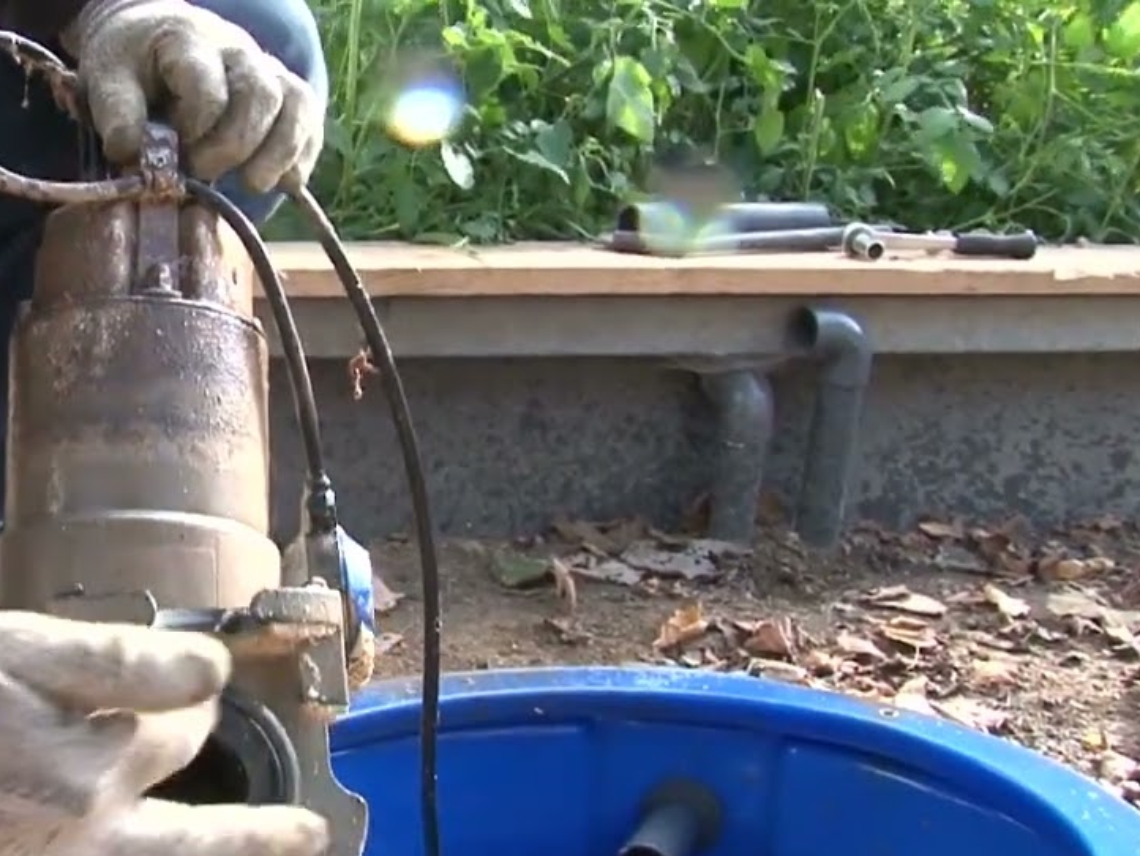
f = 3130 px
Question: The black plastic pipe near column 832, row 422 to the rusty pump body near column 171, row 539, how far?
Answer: Around 0.90 m.

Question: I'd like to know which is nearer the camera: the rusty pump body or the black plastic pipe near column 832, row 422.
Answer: The rusty pump body is nearer.

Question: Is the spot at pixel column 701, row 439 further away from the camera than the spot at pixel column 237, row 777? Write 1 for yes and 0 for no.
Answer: 1

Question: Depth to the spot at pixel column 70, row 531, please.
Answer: Roughly 1.23 m.

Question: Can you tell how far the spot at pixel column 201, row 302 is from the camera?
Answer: The spot at pixel column 201, row 302 sits about 1.27 m away.

